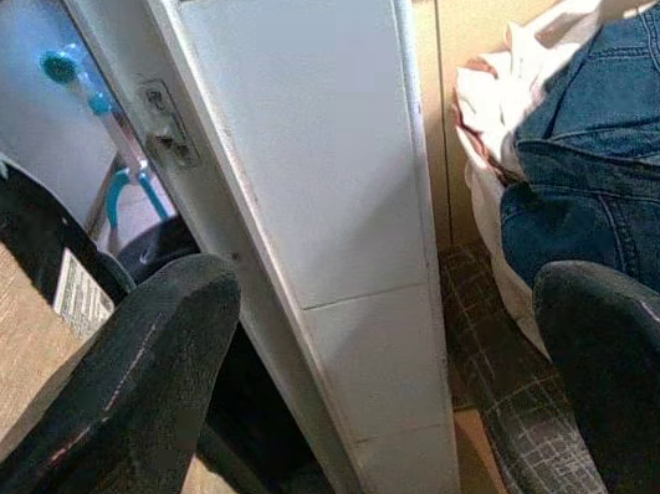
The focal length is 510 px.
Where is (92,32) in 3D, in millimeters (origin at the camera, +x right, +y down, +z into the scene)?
(-121, -110, 254)

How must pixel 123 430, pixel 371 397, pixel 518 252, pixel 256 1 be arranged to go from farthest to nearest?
pixel 371 397 > pixel 518 252 > pixel 256 1 > pixel 123 430

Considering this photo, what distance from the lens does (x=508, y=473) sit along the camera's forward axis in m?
0.431

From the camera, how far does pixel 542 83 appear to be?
38.0cm

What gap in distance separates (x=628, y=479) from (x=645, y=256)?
23.6cm

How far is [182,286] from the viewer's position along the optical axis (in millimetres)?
82

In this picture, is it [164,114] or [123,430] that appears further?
[164,114]

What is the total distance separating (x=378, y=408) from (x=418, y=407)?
0.164 feet

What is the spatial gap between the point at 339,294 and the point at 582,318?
360 millimetres

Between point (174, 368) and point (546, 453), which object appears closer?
point (174, 368)

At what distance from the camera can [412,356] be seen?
20.91 inches

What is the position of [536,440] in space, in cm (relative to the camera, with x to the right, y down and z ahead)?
(16.5, 15.4, 40.1)

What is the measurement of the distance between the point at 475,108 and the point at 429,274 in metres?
0.150

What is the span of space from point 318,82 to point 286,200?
0.300ft

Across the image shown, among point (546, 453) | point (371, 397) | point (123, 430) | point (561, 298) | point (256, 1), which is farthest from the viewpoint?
point (371, 397)

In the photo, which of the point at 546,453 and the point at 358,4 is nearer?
the point at 358,4

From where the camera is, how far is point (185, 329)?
0.256 ft

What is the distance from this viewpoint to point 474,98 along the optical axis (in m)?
0.371

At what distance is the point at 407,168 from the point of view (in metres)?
0.361

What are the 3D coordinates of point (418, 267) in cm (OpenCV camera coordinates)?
(7.6, 1.8, 43.5)

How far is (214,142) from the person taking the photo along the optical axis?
0.998ft

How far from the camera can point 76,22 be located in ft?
0.823

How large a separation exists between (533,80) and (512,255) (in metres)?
0.148
